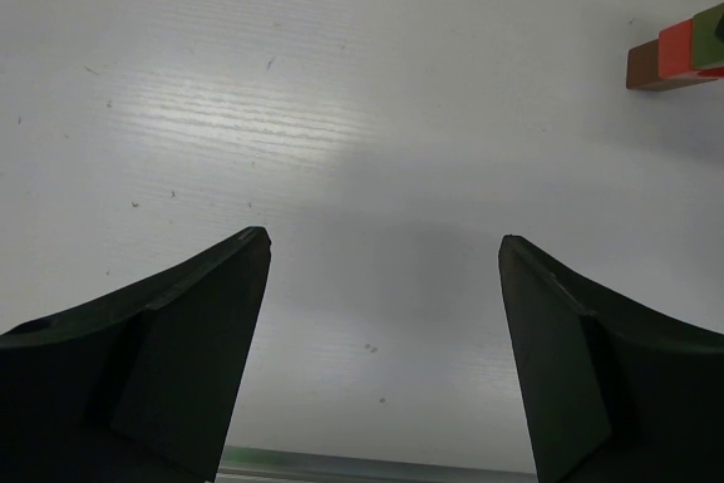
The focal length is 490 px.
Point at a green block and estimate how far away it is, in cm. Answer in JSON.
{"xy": [709, 53], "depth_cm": 26.3}
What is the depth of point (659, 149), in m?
0.369
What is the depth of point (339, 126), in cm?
34.3
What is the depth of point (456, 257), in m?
0.357
